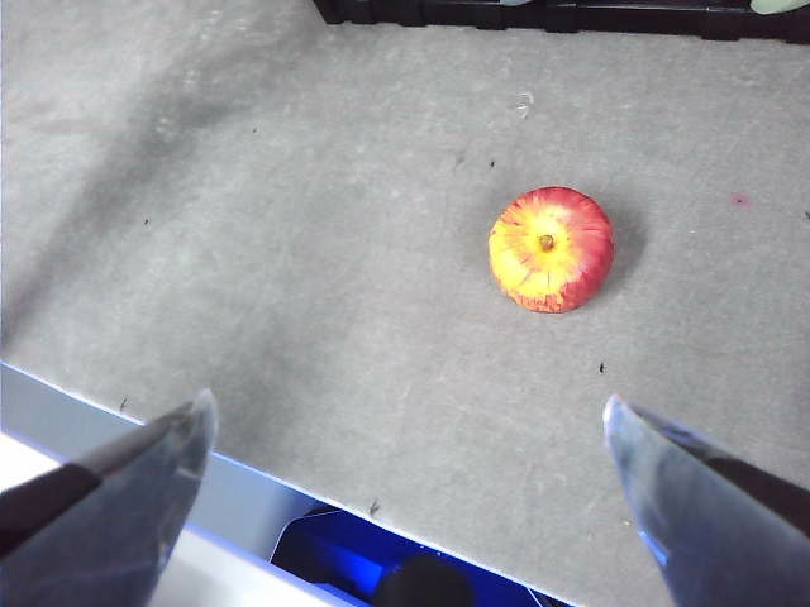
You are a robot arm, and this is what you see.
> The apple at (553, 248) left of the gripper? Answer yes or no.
no
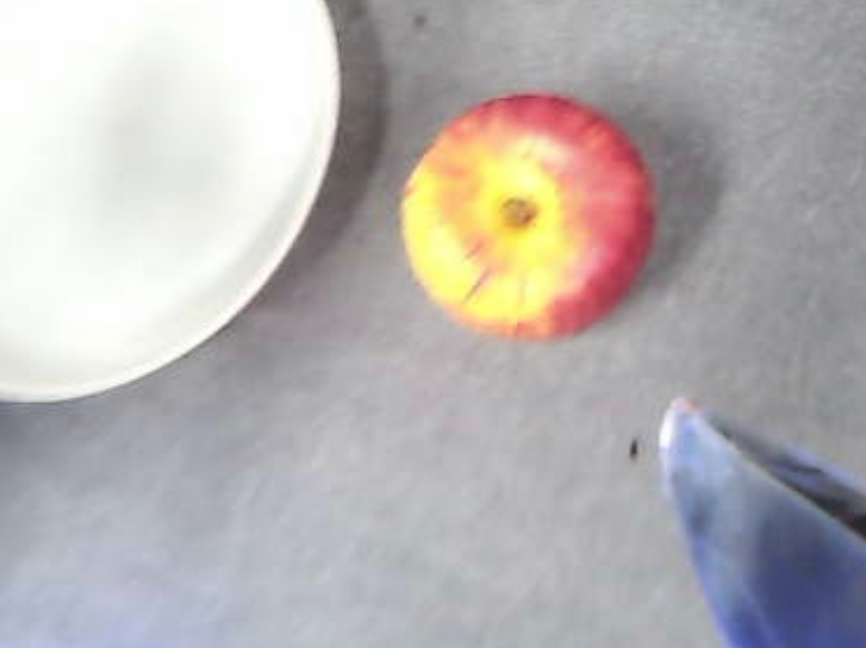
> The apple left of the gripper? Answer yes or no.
no
